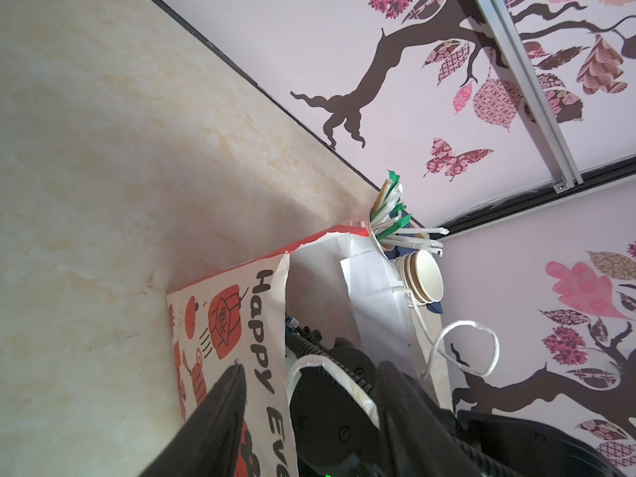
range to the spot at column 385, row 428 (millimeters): 85
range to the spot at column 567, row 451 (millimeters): 144
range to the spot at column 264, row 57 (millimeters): 580
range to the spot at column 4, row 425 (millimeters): 231
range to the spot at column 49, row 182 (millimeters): 295
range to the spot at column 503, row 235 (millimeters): 911
